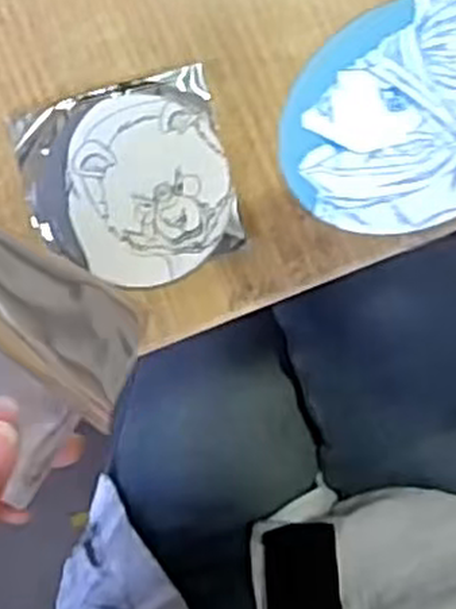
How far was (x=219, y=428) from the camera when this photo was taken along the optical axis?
0.48 meters

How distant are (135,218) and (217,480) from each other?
214 mm

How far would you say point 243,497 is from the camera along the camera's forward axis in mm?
465

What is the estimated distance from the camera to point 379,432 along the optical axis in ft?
1.48

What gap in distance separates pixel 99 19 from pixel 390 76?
134 mm

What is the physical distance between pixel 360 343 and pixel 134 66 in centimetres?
19.6

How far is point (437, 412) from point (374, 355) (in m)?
0.04

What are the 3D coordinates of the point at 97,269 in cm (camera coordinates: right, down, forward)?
(-4.4, -1.2, 29.5)

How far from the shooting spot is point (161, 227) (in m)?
0.29

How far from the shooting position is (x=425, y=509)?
42.4 centimetres

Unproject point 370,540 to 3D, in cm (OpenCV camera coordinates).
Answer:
(6.2, 10.4, 42.4)

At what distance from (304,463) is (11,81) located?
274mm

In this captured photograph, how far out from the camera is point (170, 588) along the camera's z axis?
0.45 meters

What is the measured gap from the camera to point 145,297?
30.3 cm

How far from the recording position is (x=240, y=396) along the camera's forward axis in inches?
18.86

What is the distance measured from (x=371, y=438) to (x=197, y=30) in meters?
0.24

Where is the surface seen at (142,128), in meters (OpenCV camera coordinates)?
(-0.028, -0.058, 0.286)

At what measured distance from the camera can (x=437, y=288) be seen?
0.42 metres
